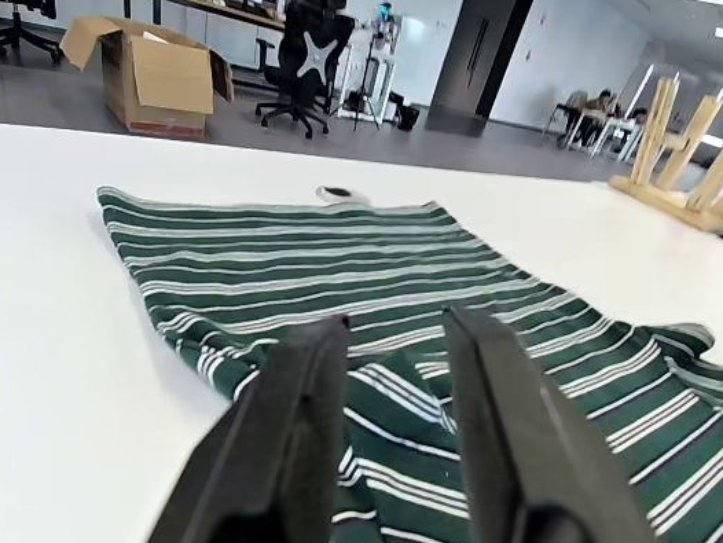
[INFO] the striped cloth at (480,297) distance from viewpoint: 36.4 centimeters
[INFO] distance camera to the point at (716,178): 81.2 centimeters
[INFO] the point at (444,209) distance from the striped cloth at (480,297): 20.6 centimeters
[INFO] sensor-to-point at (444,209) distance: 54.4 centimeters
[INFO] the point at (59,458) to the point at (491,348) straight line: 18.1 centimeters
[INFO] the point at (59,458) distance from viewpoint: 16.1 centimeters
